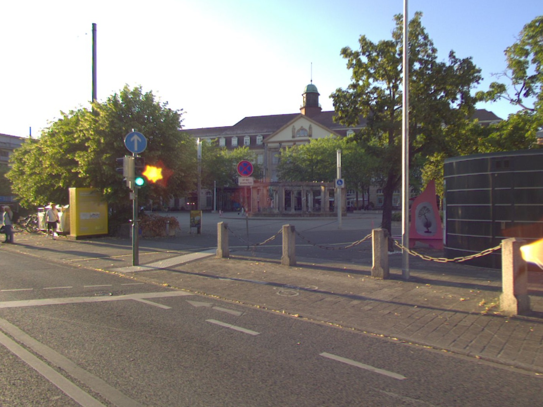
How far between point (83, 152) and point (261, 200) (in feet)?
69.9

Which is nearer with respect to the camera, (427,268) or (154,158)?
(427,268)

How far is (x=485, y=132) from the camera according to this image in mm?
20900

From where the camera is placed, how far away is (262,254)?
13.1 meters

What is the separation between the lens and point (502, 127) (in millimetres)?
22343

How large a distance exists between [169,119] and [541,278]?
720 inches

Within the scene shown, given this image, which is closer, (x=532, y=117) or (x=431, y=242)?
(x=431, y=242)

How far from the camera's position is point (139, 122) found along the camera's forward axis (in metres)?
19.4

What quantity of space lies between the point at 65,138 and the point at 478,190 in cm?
2132

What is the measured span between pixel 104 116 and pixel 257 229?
1251 cm

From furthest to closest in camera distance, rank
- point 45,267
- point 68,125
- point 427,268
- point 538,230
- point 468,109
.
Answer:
point 68,125, point 468,109, point 45,267, point 427,268, point 538,230

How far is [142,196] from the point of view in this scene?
19543 millimetres

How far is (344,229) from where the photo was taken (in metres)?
27.6

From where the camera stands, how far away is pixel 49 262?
43.9ft

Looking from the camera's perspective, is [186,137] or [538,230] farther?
[186,137]

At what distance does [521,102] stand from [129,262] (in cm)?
1981

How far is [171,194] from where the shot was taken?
64.9ft

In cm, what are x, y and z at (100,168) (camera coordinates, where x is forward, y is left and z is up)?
(1948, 818, 164)

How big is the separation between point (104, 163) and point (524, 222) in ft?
53.6

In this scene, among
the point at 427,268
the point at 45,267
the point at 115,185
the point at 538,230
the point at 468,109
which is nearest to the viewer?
the point at 538,230

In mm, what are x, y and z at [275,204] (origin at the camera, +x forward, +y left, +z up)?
(48702, -583, -174)

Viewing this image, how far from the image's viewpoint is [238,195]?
7683cm

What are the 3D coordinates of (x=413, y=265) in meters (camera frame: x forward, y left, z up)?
(10.11, -3.66, -1.55)
